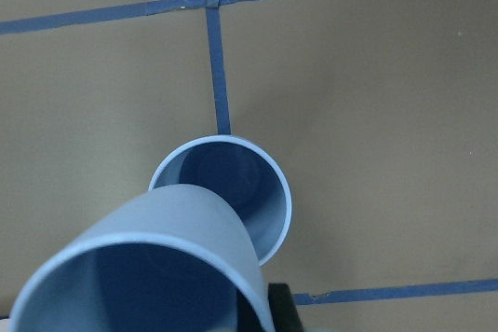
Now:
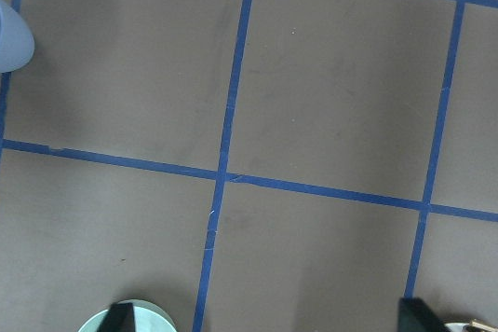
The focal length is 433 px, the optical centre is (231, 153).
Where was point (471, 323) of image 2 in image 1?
out of view
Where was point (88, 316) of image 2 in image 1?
out of view
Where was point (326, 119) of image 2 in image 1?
out of view
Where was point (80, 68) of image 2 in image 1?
[327, 182]
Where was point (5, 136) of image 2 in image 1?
hidden
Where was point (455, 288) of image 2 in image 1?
out of view
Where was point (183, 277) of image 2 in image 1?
out of view
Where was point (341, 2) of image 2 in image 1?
out of view
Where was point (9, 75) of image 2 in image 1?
hidden
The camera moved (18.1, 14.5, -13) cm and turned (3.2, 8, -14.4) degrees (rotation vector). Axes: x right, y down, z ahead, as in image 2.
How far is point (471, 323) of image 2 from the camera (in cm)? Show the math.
Match in image 1: out of view, so can't triangulate
Depth by eye ≈ 50.3 cm
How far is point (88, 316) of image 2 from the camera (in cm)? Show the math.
Match in image 1: out of view, so can't triangulate
Depth by eye ≈ 48.9 cm
